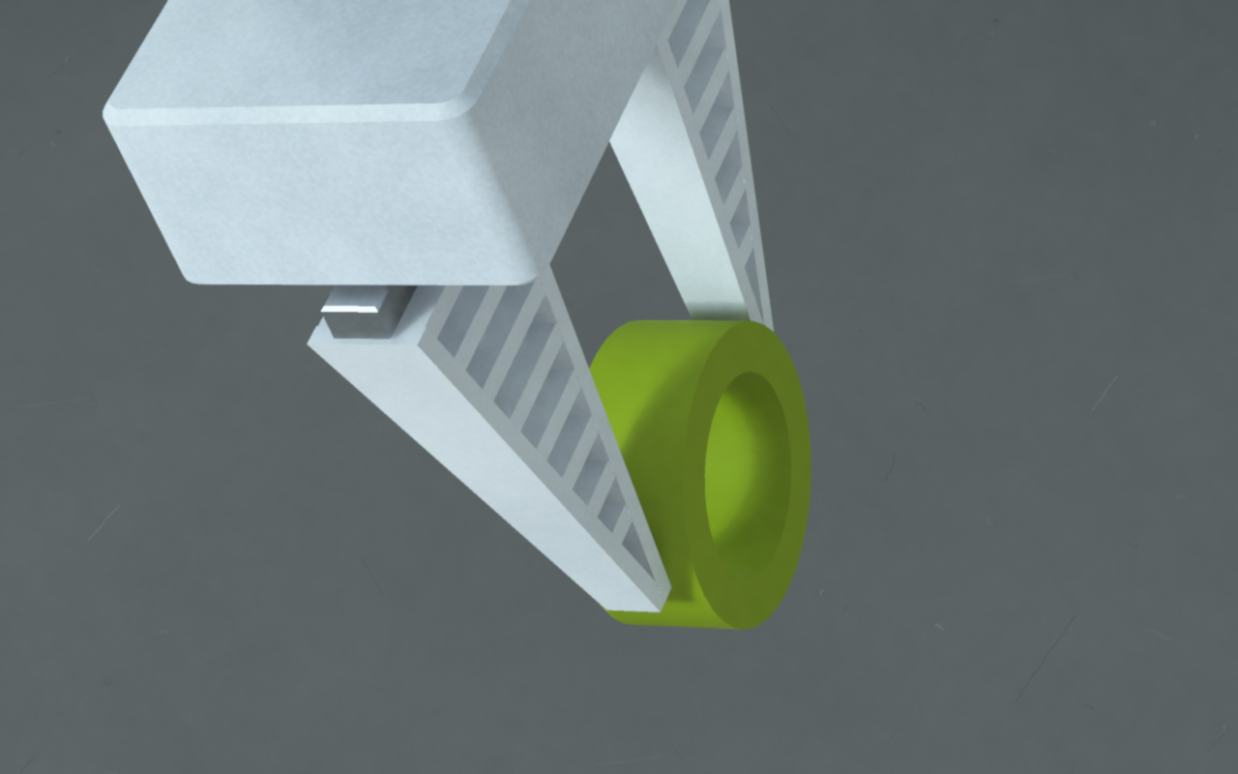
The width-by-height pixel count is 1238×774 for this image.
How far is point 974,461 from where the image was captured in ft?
3.04

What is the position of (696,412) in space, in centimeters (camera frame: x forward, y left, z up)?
(64.6, -1.2, -0.4)

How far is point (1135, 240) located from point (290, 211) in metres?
0.43

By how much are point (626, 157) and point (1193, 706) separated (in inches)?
11.12

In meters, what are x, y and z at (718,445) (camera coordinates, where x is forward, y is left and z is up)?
(0.682, -0.016, -0.009)

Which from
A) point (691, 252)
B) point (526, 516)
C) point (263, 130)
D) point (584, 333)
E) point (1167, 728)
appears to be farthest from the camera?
point (584, 333)

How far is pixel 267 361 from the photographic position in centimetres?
94.1

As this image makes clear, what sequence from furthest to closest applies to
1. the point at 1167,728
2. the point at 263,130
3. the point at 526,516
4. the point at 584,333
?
the point at 584,333 > the point at 1167,728 > the point at 526,516 > the point at 263,130

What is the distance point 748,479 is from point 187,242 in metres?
0.13

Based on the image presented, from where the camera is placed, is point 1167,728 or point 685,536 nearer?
point 685,536

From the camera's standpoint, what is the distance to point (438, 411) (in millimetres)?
591

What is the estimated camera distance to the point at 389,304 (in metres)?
0.57

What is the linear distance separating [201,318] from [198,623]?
8.0 cm

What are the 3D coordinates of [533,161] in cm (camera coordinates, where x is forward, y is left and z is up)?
(55.7, 1.1, 2.9)

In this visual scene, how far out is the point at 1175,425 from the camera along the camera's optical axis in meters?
0.94

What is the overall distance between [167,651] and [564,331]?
30.3cm

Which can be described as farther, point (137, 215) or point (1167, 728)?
point (137, 215)

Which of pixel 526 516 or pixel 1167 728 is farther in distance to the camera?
pixel 1167 728

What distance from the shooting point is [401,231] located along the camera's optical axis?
561mm

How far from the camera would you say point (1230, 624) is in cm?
90.4

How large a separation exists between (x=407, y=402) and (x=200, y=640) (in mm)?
317

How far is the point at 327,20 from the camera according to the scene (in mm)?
564

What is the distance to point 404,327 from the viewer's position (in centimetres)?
57.4
